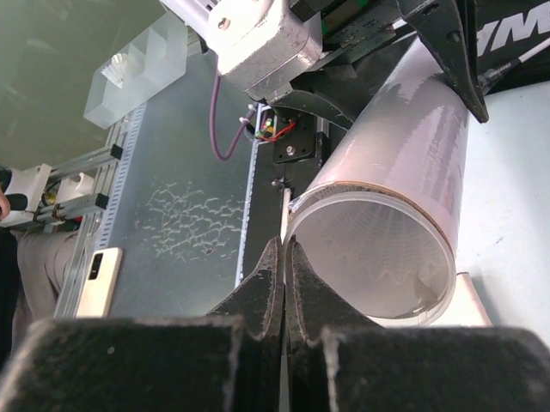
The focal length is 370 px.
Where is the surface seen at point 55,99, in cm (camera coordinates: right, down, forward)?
(-103.8, -50.7, 178.2)

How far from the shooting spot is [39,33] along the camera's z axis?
5.509 ft

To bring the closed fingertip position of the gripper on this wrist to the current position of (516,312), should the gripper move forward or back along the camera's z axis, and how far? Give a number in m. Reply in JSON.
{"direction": "forward", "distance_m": 0.191}

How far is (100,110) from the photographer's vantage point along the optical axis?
35.58 inches

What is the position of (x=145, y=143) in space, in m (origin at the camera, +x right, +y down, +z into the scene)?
(-0.280, -0.135, 0.814)

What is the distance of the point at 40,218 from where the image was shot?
2.994 feet

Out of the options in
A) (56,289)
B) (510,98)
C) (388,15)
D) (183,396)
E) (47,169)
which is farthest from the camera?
(47,169)

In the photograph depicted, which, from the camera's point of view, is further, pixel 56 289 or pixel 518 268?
pixel 56 289

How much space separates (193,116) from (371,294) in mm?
667

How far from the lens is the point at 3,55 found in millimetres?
1639

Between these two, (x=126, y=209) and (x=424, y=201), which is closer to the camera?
(x=424, y=201)

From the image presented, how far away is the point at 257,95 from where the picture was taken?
168mm

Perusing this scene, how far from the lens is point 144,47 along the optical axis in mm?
895

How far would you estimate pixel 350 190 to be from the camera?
0.141 meters

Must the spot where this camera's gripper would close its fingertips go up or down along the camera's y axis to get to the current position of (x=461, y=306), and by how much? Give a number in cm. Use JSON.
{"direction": "down", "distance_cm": 8.0}

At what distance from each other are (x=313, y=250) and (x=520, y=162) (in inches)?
13.62

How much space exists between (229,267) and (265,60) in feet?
1.415

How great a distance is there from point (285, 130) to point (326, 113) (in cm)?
34.2

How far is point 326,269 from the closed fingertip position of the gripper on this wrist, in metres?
0.025

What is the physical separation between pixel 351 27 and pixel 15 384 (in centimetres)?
19.6

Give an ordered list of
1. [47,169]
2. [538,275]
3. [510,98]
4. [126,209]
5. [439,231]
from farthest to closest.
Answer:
[47,169] > [126,209] > [510,98] > [538,275] > [439,231]

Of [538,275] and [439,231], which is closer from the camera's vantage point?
[439,231]

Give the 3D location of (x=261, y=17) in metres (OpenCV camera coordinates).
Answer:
(-0.005, -0.073, 0.142)

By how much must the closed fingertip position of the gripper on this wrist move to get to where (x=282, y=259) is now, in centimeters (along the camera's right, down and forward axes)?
(-0.2, 0.0, -2.9)

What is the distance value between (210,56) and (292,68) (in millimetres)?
722

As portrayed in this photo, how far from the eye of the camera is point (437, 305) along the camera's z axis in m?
0.146

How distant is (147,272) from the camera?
646mm
